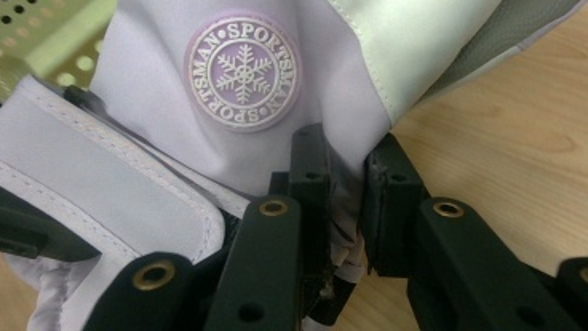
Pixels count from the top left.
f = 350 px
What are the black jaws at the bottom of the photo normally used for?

Gripping and holding objects

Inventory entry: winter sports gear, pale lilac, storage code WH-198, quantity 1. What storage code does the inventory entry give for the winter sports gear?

The storage code is WH-198.

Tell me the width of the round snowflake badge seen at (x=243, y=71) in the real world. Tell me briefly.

Around 2.8 cm across.

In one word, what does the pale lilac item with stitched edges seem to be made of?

Fabric

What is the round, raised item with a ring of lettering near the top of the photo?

It is a badge with a snowflake design.

